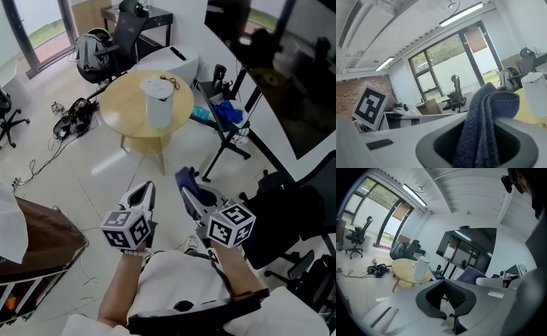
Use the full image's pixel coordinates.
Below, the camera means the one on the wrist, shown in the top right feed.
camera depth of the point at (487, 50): 270 cm
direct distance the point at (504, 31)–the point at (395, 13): 294 cm
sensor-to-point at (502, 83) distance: 133 cm
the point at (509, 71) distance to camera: 117 cm
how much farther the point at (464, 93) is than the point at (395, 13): 93 cm
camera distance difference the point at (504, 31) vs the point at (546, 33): 135 cm
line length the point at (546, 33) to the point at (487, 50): 201 cm
